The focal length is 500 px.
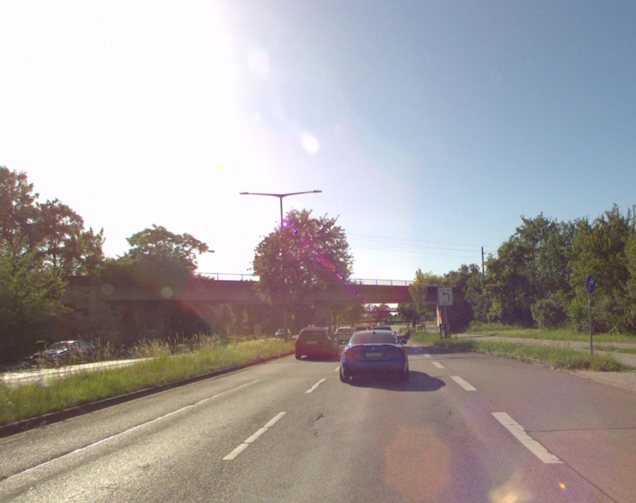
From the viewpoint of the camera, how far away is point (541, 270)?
190ft

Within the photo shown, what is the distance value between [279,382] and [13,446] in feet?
24.9

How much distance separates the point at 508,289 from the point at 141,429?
52.7 metres

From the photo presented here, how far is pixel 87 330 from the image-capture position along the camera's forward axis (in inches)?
1680

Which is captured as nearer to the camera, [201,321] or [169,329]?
[169,329]

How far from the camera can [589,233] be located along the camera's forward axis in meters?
29.1

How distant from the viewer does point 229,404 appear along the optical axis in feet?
33.1

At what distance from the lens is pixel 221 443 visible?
6.52 metres

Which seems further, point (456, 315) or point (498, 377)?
point (456, 315)

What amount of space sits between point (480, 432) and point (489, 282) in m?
53.3

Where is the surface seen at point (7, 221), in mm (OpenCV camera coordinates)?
(-35393, -2881, 64424)

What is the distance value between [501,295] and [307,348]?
125 feet

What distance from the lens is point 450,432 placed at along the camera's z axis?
22.1 feet

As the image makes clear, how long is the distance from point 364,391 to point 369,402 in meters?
1.57

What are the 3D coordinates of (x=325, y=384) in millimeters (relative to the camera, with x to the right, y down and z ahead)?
(234, 3497, 13004)

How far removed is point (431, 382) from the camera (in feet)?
41.4

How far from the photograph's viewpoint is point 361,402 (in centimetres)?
968

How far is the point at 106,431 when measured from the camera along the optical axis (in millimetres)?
7811

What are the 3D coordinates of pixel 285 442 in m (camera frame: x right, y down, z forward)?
(-0.43, 2.59, 6.66)

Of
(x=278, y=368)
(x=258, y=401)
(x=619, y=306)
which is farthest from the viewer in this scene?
(x=619, y=306)

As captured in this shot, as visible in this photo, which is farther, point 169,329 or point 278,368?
point 169,329

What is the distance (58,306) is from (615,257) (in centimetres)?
3712

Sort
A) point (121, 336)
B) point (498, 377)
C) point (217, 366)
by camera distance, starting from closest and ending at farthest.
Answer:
point (498, 377) < point (217, 366) < point (121, 336)
